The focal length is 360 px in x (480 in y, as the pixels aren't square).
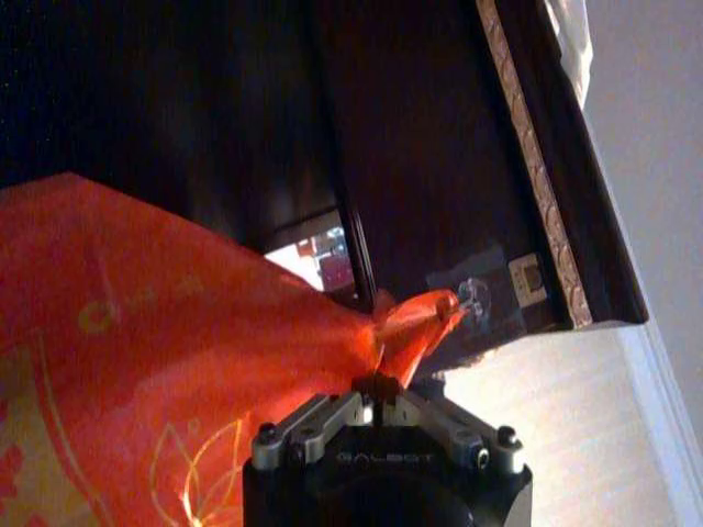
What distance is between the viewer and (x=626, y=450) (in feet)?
7.65

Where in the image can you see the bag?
(164,331)

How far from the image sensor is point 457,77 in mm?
295

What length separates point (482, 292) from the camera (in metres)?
0.27

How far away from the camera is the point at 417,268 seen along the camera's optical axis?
0.903 feet

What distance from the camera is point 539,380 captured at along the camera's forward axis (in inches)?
95.47

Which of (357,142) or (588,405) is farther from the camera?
(588,405)

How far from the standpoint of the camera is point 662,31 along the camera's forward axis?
2.16 m

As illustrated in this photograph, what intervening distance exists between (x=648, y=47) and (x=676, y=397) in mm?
1685

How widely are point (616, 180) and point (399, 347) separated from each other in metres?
2.97

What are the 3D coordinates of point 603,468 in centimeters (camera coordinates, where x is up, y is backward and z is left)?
(-98.9, -232.0, -161.8)

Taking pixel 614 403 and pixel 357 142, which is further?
pixel 614 403

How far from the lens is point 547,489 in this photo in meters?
2.31

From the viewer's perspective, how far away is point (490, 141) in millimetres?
287

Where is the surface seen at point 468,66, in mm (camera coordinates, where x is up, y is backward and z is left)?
(125, -296, -93)

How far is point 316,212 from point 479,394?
1703 millimetres

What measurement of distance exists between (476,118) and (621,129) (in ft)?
9.37
